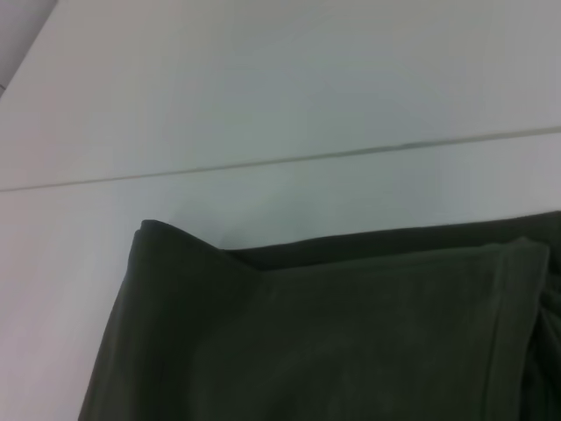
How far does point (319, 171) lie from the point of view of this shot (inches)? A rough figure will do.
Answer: 14
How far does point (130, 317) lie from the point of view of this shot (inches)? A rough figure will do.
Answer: 11
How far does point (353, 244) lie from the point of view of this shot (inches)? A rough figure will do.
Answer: 12
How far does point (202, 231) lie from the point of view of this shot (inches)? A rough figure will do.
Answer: 15
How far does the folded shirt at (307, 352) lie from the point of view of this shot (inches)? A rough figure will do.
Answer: 11
